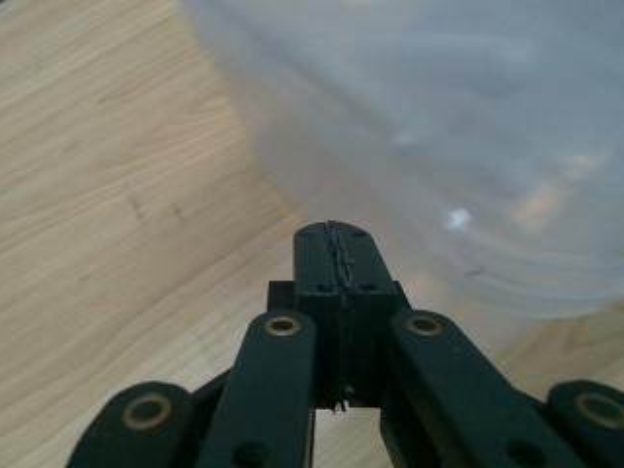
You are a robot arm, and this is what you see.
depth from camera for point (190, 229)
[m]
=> Roughly 0.235 metres.
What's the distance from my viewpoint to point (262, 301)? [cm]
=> Roughly 21.1 centimetres.
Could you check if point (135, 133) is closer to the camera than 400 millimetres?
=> Yes.
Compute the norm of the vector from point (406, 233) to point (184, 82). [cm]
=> Looks like 18.5 centimetres.
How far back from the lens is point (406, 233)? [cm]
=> I'd estimate 22.0 centimetres.
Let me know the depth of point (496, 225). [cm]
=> Point (496, 225) sits about 21.7 centimetres away.
